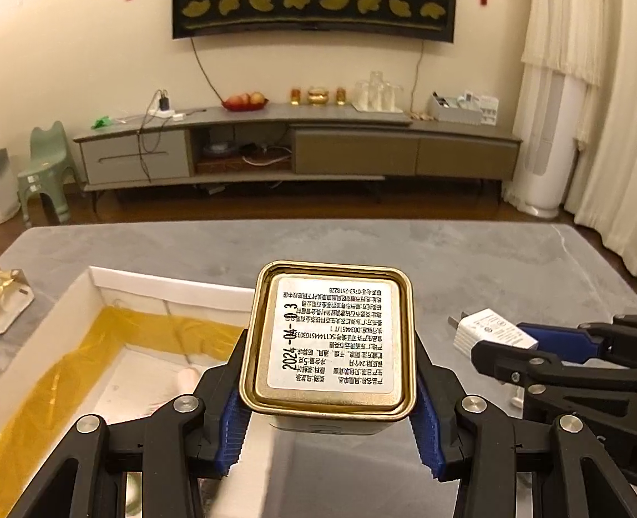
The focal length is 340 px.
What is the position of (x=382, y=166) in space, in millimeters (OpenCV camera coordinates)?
(294, -429, 1531)

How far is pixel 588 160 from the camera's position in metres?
1.423

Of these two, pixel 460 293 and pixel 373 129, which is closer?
pixel 460 293

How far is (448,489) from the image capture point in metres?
0.236

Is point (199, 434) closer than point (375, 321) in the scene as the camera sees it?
Yes

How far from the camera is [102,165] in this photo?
1.428m

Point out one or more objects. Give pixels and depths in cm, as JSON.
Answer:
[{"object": "grey table", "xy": [441, 248], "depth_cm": 55.1}, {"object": "gold tin", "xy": [327, 342], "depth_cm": 9.1}, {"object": "long low cabinet", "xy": [296, 149], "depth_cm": 146.5}, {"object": "open box", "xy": [154, 284], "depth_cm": 28.1}]

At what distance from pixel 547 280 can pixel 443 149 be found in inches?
46.28

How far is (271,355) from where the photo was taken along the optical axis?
89mm

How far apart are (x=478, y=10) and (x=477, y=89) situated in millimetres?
484

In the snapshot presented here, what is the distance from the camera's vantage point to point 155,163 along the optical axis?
144.6 centimetres

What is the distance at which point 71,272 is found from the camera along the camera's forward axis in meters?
0.473

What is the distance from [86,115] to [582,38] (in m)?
2.708

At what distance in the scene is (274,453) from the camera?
271 millimetres

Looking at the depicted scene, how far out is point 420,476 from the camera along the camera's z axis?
25.0 centimetres

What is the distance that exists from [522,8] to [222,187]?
2.077 metres

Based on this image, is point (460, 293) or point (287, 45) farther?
point (287, 45)

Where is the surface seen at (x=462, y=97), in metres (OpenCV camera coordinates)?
(0.813, -0.910, 1.662)
